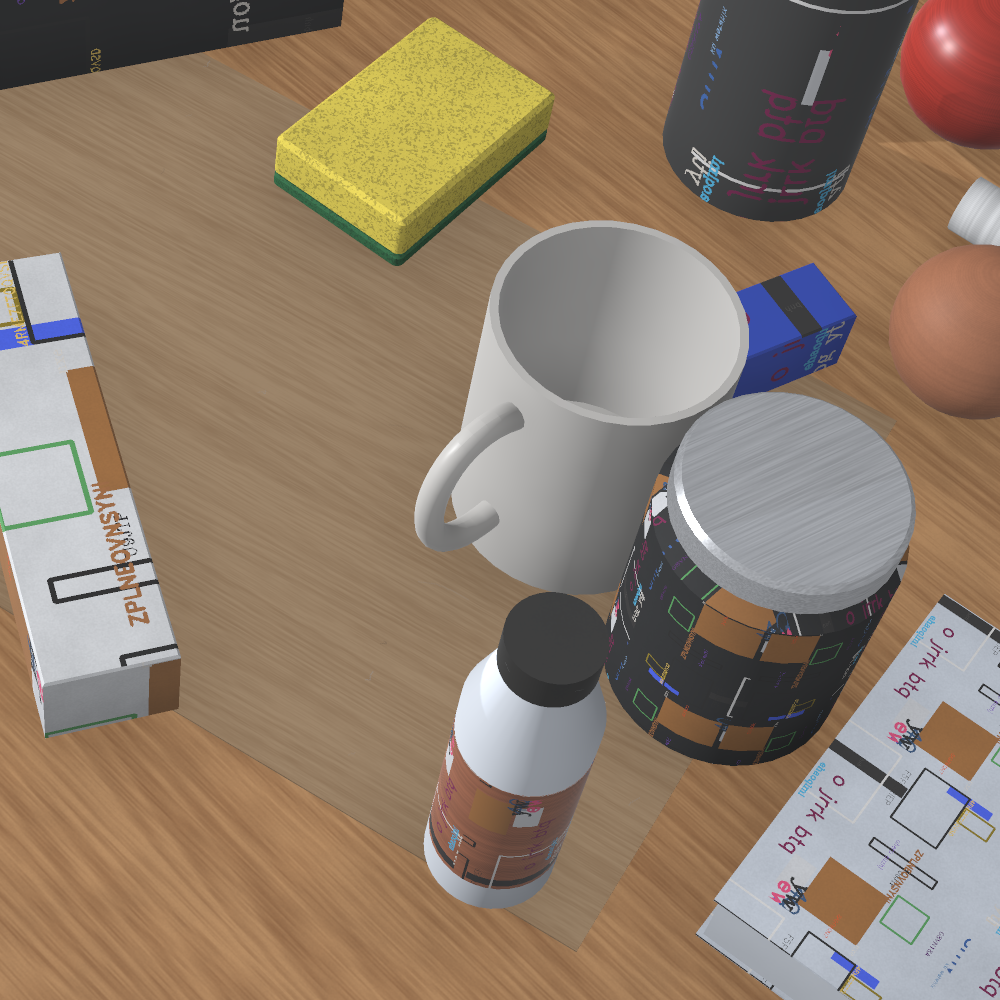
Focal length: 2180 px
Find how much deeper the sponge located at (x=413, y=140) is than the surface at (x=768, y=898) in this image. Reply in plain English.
Around 16.7 cm, I think.
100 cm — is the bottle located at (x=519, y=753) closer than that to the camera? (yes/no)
yes
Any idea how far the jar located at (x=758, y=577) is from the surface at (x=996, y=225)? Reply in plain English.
Best guess: 29.2 cm.
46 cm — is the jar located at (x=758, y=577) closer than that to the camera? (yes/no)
no
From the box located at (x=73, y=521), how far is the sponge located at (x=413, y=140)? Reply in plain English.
Just about 22.7 cm.
